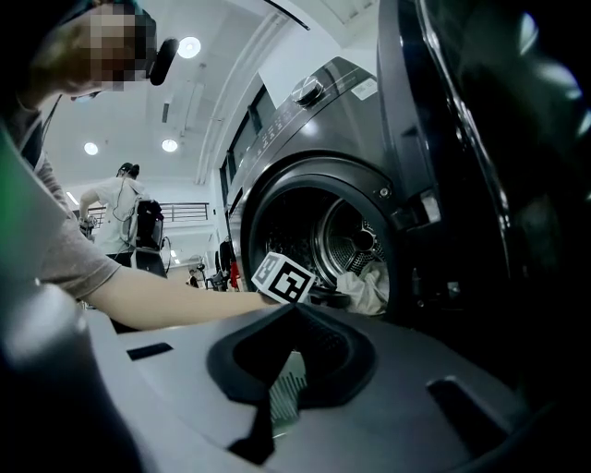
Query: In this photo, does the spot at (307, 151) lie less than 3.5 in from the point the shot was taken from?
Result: Nope.
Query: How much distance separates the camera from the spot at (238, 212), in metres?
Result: Roughly 0.419 m.
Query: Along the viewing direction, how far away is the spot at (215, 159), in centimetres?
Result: Roughly 419.4 cm.
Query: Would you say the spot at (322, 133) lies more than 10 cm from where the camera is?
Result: Yep.
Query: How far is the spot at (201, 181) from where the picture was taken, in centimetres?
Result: Roughly 519.5 cm.
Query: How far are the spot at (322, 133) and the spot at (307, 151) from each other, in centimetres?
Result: Roughly 3.8 cm.
